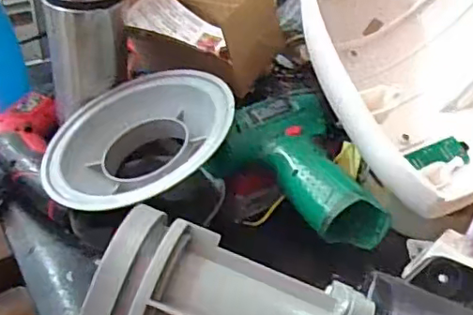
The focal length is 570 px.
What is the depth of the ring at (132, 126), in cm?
46.0
